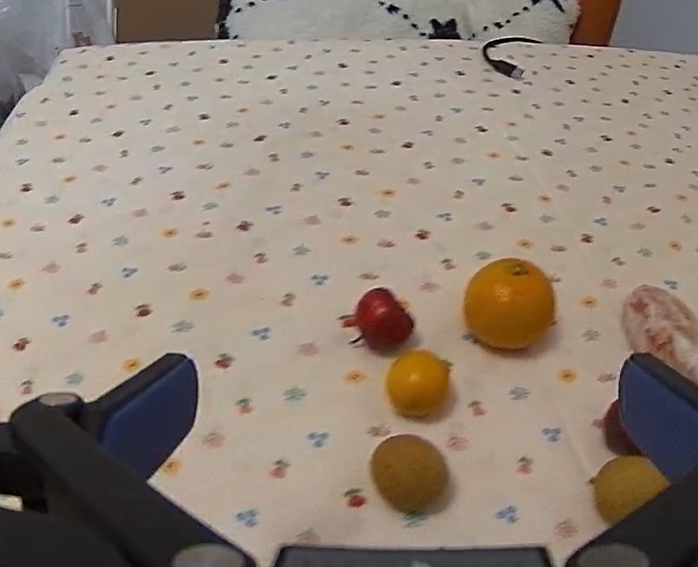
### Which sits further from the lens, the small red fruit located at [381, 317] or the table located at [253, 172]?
The table

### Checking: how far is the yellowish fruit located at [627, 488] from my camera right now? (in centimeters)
Approximately 21.4 cm

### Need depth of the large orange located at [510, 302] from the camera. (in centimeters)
Approximately 27.5 cm

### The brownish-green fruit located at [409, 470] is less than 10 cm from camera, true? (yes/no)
No

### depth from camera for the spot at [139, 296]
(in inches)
Approximately 11.9 in

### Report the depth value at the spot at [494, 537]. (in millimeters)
Approximately 223 mm

